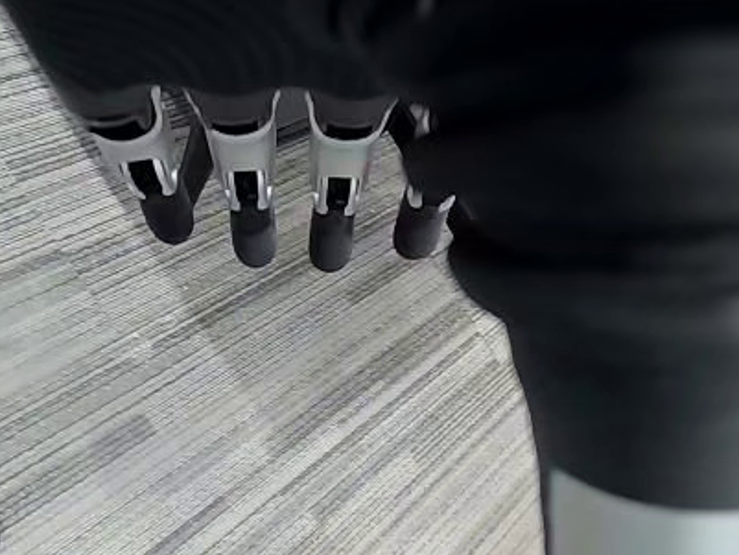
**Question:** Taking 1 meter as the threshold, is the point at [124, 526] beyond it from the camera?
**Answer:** no

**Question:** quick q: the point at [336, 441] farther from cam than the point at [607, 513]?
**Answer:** yes

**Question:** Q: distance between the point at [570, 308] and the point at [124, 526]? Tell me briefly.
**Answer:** The distance is about 0.590 meters.

